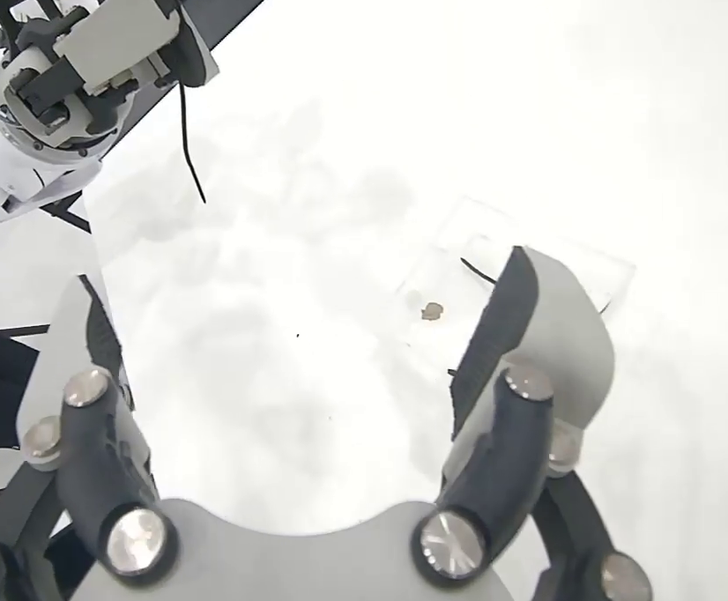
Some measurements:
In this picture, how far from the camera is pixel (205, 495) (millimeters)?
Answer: About 309 millimeters.
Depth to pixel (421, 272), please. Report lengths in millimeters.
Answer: About 290 millimeters.
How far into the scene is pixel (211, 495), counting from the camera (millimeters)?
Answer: About 308 millimeters.
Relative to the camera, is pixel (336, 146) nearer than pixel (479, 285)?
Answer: No.
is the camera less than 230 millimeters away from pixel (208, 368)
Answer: No.
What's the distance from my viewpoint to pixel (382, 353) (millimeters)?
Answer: About 288 millimeters.
